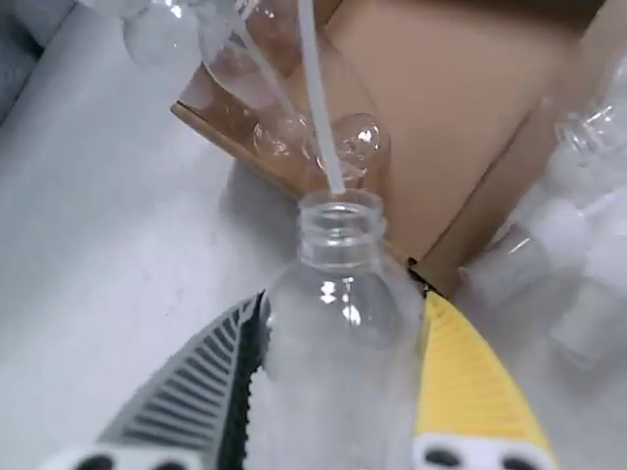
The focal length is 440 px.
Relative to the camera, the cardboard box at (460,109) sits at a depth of 8 inches.
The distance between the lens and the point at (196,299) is 10 inches.
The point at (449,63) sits 9 inches from the camera.
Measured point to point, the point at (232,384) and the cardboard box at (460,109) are 7 inches apart.
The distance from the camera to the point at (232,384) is 4 inches.
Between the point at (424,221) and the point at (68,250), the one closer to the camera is the point at (424,221).
